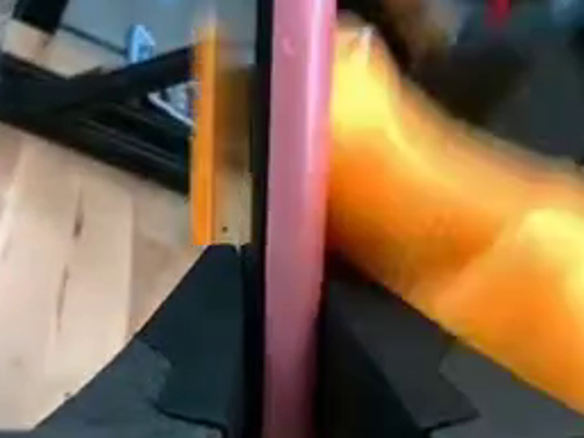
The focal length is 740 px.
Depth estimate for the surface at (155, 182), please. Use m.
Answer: Depth: 0.577 m.
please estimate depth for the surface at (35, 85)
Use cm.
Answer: It's 53.8 cm away.
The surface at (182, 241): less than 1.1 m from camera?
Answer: yes
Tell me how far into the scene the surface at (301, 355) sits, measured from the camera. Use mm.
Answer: Somewhere near 87 mm.
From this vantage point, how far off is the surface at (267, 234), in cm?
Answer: The surface at (267, 234) sits about 8.3 cm away.
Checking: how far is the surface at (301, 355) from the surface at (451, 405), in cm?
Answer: About 2.4 cm, straight-line.
